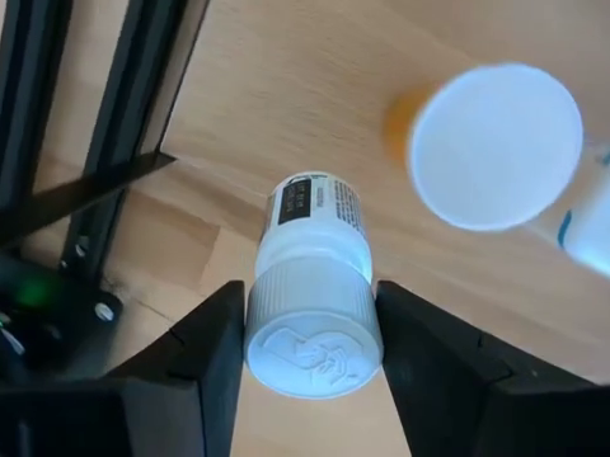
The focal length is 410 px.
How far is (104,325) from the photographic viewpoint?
237 mm

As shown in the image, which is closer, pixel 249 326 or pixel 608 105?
pixel 249 326

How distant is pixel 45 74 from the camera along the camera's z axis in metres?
0.202

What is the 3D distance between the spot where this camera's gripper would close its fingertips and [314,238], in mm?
17

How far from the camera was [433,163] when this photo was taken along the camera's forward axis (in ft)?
0.370

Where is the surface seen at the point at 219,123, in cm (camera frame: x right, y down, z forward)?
(-3.7, -4.5, 17.4)

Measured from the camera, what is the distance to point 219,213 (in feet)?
0.786

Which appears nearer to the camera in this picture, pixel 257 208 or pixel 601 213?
pixel 601 213

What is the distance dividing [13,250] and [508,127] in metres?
0.257

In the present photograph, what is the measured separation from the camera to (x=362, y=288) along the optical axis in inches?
4.02

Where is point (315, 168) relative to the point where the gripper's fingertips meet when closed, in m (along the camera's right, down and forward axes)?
(0.003, -0.046, 0.069)

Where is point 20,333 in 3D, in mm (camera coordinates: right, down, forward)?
(-162, 60, 220)

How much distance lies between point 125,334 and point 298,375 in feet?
0.704

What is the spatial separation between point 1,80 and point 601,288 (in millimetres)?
306

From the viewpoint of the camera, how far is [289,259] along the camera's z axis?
10.5cm

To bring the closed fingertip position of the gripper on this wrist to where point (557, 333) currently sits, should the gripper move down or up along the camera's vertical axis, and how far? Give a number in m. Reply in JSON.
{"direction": "down", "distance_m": 0.031}

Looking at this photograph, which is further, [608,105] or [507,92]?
[608,105]

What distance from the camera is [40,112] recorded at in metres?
0.211

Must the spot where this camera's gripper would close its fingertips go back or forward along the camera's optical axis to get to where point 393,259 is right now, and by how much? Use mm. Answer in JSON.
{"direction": "forward", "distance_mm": 85}

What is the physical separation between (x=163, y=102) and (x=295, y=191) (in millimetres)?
116

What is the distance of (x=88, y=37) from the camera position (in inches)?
7.86

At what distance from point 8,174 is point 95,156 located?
54 mm

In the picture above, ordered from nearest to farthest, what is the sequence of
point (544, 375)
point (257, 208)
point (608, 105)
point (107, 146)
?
point (544, 375) → point (608, 105) → point (107, 146) → point (257, 208)

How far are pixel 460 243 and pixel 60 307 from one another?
8.78 inches

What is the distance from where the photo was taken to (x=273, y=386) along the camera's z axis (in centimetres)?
9.9

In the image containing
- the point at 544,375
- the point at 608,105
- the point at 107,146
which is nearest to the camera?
the point at 544,375

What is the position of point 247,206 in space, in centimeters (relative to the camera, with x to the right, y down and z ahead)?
(-3.4, -1.3, 23.7)
